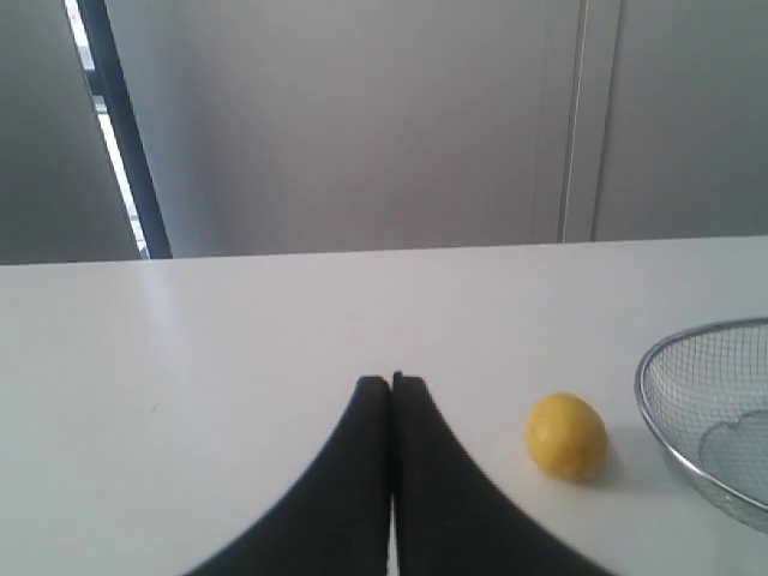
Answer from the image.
Query: Planning a pinch grasp on the lemon: how wide is it?
A: 23 millimeters
B: 36 millimeters
C: 55 millimeters
Result: C
